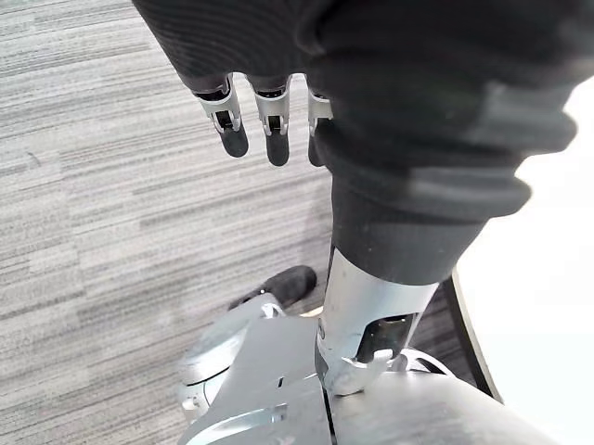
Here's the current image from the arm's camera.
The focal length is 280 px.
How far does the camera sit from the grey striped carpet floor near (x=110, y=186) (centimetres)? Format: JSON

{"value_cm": 56.6}

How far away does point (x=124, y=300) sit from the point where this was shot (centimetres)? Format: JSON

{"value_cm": 52.1}

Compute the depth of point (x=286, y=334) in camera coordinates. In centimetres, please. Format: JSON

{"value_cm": 18.6}

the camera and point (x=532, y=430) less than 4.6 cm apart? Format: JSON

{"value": false}

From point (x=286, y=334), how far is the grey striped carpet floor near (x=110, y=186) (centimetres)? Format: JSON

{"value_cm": 55.8}

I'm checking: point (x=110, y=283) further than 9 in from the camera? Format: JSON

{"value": true}

